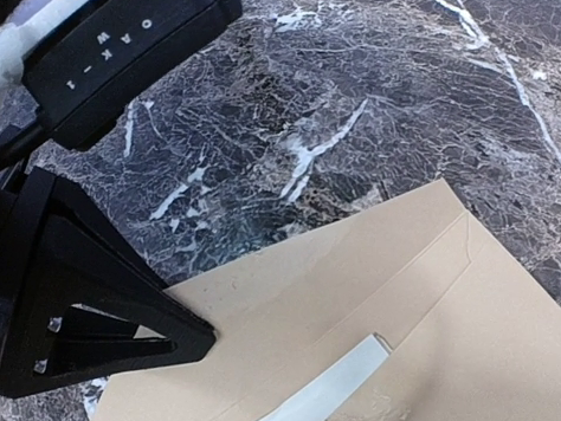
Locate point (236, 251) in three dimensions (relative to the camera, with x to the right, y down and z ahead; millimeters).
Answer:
(-20, 19, 184)

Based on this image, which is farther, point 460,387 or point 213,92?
point 213,92

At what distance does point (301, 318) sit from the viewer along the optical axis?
158 millimetres

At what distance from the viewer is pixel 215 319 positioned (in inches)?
6.47

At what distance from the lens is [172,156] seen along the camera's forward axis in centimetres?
22.4

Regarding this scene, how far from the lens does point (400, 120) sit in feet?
0.633

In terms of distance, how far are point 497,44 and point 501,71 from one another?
0.077 ft

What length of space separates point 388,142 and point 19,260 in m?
0.162

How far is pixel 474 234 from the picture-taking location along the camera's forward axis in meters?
0.155

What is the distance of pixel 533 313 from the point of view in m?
0.133

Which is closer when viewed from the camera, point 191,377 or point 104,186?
point 191,377

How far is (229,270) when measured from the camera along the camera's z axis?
0.575 ft

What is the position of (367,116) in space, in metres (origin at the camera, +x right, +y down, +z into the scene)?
(0.044, -0.048, 0.199)

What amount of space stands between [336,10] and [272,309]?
199 millimetres

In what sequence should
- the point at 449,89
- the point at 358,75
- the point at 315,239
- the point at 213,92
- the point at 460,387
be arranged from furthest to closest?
the point at 213,92 → the point at 358,75 → the point at 449,89 → the point at 315,239 → the point at 460,387

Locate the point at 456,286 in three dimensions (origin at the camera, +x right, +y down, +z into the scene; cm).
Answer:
(6.9, 2.9, 14.7)

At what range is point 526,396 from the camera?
0.120 meters

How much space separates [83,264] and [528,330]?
0.155 metres

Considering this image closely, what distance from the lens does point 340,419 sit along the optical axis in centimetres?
13.6

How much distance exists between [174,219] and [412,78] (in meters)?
0.146

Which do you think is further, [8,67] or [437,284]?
[437,284]

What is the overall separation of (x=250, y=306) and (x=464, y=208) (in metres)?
0.100

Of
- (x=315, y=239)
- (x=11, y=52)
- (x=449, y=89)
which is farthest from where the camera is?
(x=449, y=89)
